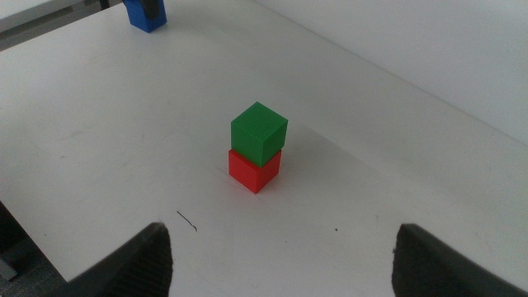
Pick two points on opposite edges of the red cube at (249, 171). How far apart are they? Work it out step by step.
Actual span ~ 6.7 cm
Endpoints: (228, 171), (278, 172)
Apparent span = sqrt((278 - 228)**2 + (172 - 171)**2) = 50 px
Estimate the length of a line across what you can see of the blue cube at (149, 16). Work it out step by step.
Actual span ~ 6.7 cm
Endpoints: (129, 16), (165, 16)
Apparent span = 165 - 129 = 36 px
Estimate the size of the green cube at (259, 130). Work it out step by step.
Actual span ~ 6.7 cm
Endpoints: (243, 155), (273, 110)
Apparent span = sqrt((273 - 243)**2 + (155 - 110)**2) = 54 px
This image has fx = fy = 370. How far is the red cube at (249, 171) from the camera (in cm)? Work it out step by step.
Distance = focal length * actual span / apparent span = 370 * 6.7 / 50 = 49.6 cm
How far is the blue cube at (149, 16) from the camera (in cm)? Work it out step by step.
Distance = focal length * actual span / apparent span = 370 * 6.7 / 36 = 68.9 cm
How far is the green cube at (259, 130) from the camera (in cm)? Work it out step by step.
Distance = focal length * actual span / apparent span = 370 * 6.7 / 54 = 45.9 cm
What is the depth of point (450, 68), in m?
0.620
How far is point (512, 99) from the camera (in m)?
0.578
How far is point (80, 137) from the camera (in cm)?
53.8
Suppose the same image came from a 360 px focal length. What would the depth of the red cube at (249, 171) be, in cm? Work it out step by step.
Distance = focal length * actual span / apparent span = 360 * 6.7 / 50 = 48.2 cm
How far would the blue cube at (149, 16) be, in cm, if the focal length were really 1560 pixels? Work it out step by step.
Distance = focal length * actual span / apparent span = 1560 * 6.7 / 36 = 290.3 cm
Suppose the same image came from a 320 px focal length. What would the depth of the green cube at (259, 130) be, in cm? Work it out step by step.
Distance = focal length * actual span / apparent span = 320 * 6.7 / 54 = 39.7 cm
